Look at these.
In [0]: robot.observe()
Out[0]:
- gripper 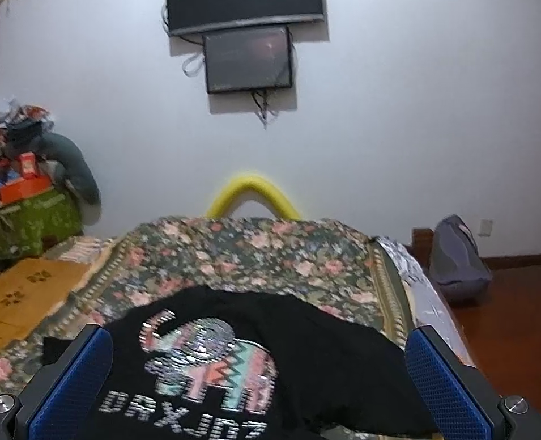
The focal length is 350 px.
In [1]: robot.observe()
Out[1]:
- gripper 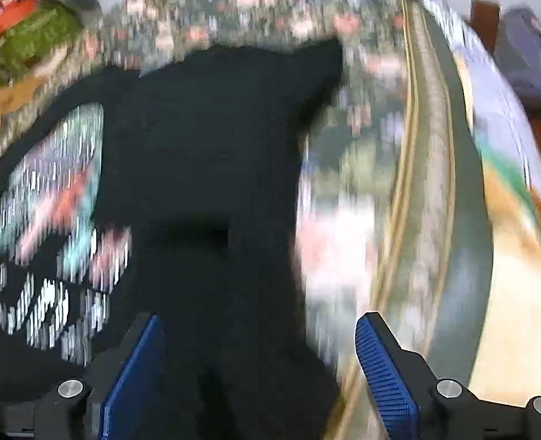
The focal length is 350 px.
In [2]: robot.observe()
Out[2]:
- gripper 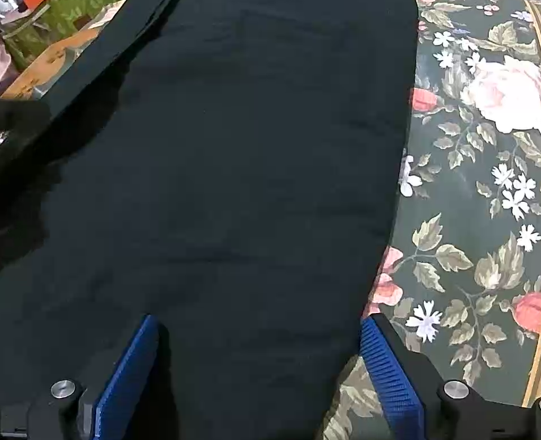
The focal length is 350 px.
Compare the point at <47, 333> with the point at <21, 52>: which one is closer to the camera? point at <47, 333>
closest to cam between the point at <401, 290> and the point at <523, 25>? point at <401, 290>
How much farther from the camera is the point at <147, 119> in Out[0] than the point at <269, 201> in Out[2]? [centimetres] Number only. 152
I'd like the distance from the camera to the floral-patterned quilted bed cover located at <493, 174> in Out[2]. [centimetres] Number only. 15
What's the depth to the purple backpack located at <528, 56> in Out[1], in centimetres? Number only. 88
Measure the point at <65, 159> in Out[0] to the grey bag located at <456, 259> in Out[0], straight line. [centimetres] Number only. 197
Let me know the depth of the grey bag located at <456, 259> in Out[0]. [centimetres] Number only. 143
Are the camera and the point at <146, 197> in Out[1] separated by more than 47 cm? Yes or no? no
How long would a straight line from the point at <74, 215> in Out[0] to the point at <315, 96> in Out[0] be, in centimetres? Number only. 145
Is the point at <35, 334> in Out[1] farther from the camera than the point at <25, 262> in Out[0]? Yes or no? no
